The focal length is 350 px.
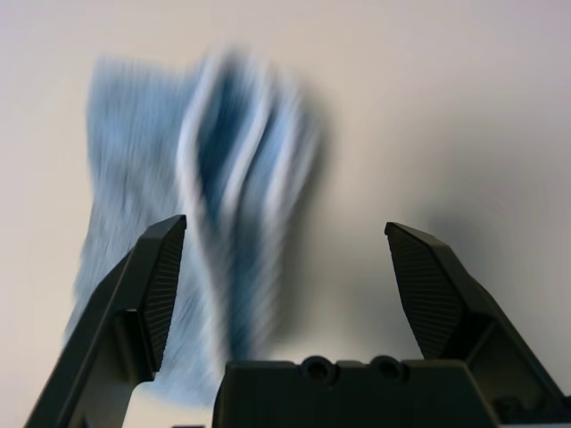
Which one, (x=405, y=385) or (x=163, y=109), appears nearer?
(x=405, y=385)

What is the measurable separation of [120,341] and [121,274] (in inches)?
0.63

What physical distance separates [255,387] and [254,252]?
12.5cm

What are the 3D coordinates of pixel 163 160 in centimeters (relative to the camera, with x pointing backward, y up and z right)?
(-20.2, 3.1, -6.8)

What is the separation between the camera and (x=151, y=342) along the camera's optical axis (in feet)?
0.257

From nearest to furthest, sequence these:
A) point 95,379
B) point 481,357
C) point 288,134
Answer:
point 95,379 < point 481,357 < point 288,134

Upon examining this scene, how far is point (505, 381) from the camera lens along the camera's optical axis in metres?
0.078

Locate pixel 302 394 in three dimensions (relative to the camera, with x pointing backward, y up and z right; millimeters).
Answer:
(-62, -32, 4)

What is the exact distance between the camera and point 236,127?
19.0cm

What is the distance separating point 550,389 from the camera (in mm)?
69

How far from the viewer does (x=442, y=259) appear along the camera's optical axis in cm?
9.8

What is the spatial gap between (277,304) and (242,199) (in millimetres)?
62

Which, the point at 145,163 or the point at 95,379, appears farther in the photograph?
the point at 145,163

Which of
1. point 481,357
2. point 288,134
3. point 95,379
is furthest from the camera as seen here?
point 288,134

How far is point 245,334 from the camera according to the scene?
0.185m

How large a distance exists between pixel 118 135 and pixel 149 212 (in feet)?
0.167

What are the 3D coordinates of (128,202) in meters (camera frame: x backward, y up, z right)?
(-0.204, 0.006, -0.089)

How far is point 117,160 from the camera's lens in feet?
0.672

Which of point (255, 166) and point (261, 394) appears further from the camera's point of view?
point (255, 166)

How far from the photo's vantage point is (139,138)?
204mm

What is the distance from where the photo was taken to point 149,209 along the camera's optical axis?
0.202 metres

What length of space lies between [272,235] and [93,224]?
0.111m

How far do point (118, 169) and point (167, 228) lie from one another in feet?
0.401
